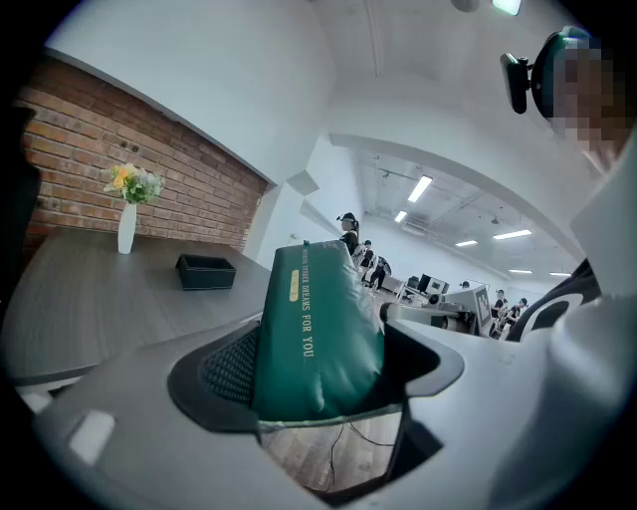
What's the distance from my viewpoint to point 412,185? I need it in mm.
Around 2969 mm.
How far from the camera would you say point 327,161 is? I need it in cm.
Around 146.0 cm.
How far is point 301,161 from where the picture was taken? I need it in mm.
Around 1196 mm.
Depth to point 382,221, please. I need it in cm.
Around 527.5 cm.
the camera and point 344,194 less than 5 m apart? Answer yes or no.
Yes.
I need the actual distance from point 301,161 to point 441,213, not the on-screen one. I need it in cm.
Around 435.8 cm.
